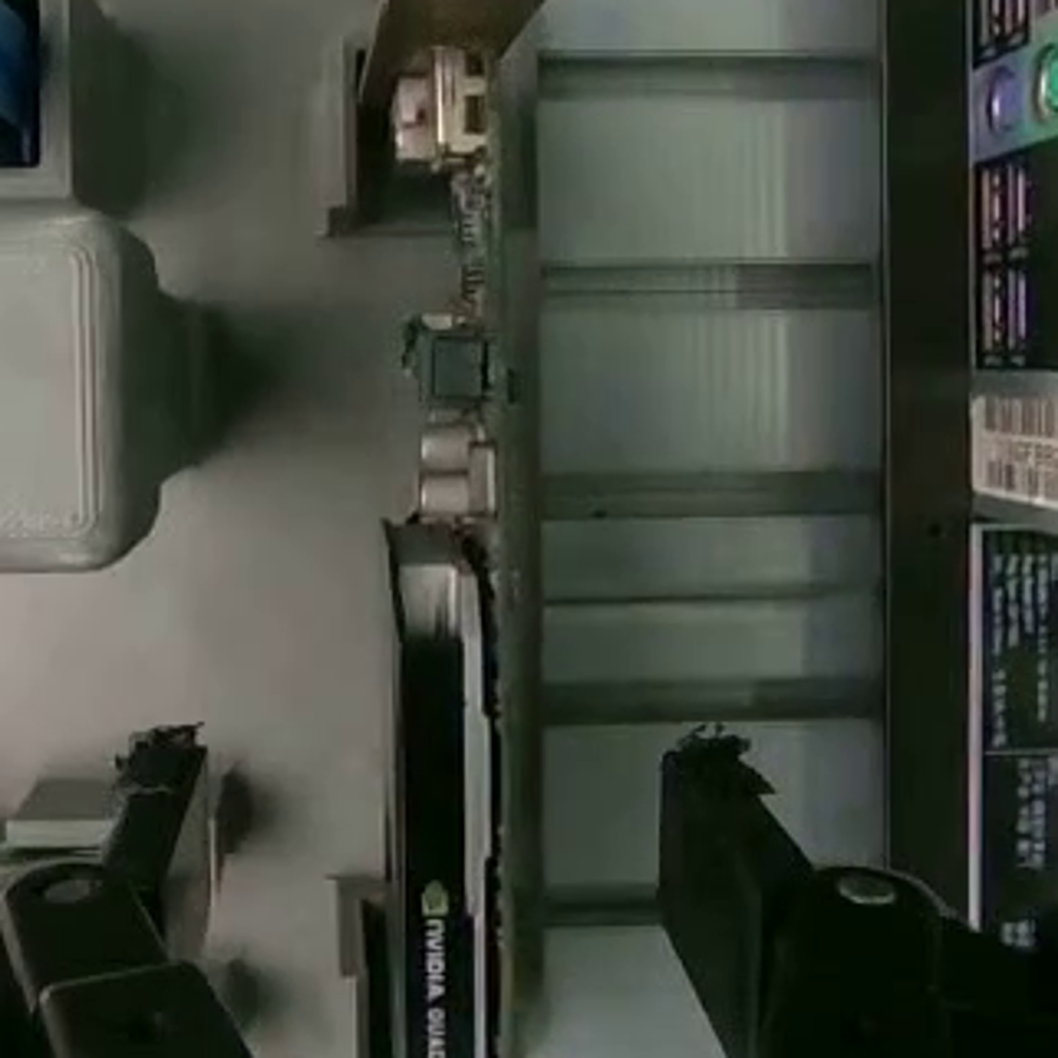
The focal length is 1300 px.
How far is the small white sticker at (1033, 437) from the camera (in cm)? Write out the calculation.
Physical span ≈ 1.7 cm
Edges: (1033, 397), (1033, 502)
Span in pixels = 502 − 397 = 105 px
Depth = focal length × physical span / span in pixels = 1300 × 1.7 / 105 = 21.0 cm
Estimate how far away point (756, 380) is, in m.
0.246
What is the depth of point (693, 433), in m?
0.246
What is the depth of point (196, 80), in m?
0.240
